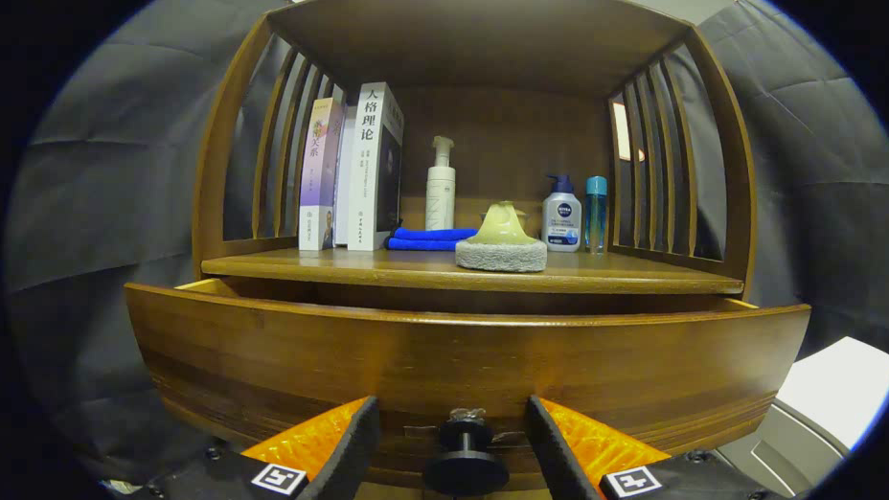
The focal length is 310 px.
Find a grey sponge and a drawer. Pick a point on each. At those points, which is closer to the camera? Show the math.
Grey sponge: pixel (479, 256), depth: about 23.8 cm
Drawer: pixel (266, 350), depth: about 14.0 cm
Depths: 14.0 < 23.8
Closer to the camera: drawer
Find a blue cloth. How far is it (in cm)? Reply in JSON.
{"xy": [441, 235], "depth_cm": 41.1}
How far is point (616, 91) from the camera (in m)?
0.450
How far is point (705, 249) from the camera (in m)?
0.294
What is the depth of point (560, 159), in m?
0.538
